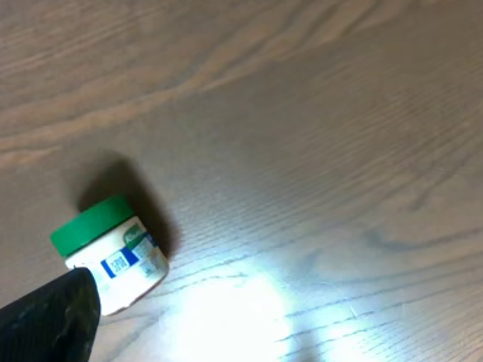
Question: Which side of the jar would you tap to send it away from the middle of the picture, left or right?
1. left
2. right
Answer: 2. right

Question: As the wrist camera sees it, which direction, left or right, brings the gripper toward contact with the jar?
1. right
2. left
Answer: 2. left

Question: Is the green lid closer to the image's left edge than to its right edge?
1. no
2. yes
Answer: 2. yes

